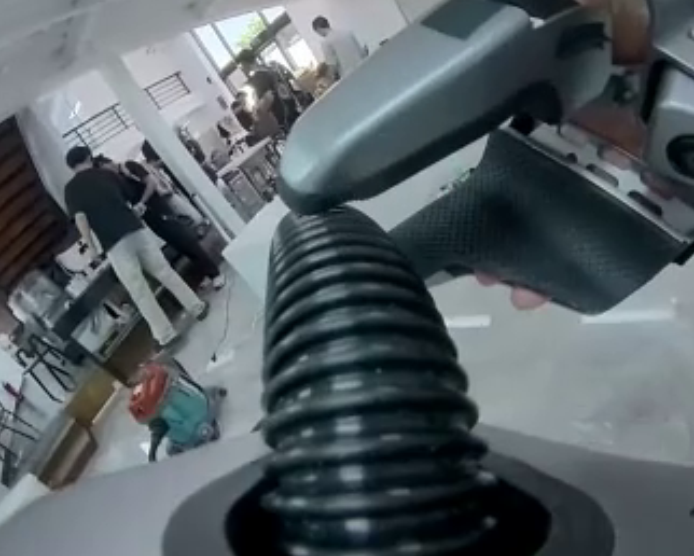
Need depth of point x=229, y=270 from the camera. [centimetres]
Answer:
Close to 338.3 cm.
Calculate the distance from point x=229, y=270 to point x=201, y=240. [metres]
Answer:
It comes to 0.558 m.
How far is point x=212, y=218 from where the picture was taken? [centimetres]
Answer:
Around 382.3 cm.
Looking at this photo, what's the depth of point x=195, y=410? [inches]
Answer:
Maybe 60.4 in.
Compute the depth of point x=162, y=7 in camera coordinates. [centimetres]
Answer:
It's about 290.9 cm away.
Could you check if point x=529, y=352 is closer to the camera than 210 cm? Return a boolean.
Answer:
True
